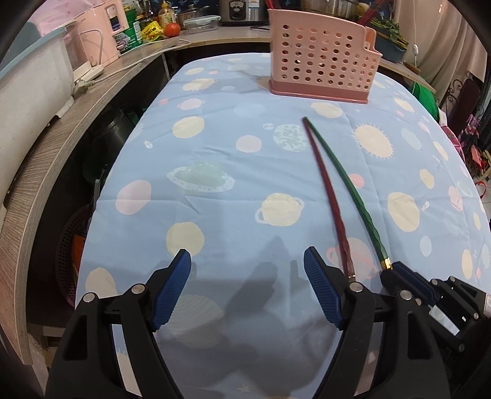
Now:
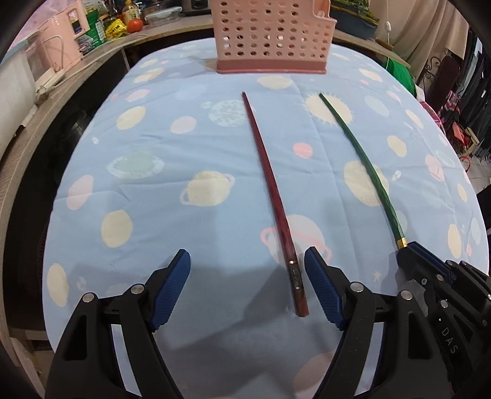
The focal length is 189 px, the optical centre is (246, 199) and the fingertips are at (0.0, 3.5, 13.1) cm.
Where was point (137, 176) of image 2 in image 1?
[206, 190]
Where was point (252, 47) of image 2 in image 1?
[307, 73]
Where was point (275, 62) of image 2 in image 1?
[326, 89]
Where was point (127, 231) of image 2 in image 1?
[198, 244]
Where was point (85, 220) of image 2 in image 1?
[142, 227]
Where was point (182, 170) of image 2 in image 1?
[254, 190]
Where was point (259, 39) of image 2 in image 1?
[314, 66]
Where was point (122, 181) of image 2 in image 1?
[188, 192]
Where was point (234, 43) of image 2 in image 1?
[291, 66]
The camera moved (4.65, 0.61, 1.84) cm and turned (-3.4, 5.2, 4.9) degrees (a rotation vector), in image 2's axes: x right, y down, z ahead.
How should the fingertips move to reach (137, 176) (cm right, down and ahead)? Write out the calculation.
In image 1: (206, 190)
Lens distortion: too large to triangulate
Depth by eye ≈ 15.6 cm
Right of the camera ≈ -10.3 cm
Down from the camera ≈ -2.1 cm
From the fingertips = (right, down, depth) − fingertips = (-10.3, -2.1, 15.6) − (0.0, 3.5, 13.1) = (-10.3, -5.6, 2.5) cm
Between the fingers? no
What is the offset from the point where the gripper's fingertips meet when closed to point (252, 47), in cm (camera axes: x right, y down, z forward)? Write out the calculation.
In image 1: (307, 73)
Lens distortion: too large to triangulate
Depth by eye ≈ 20.6 cm
Right of the camera ≈ 0.9 cm
Down from the camera ≈ -21.7 cm
From the fingertips = (right, down, depth) − fingertips = (0.9, -21.7, 20.6) − (0.0, 3.5, 13.1) = (0.9, -25.2, 7.5) cm
Between the fingers? no
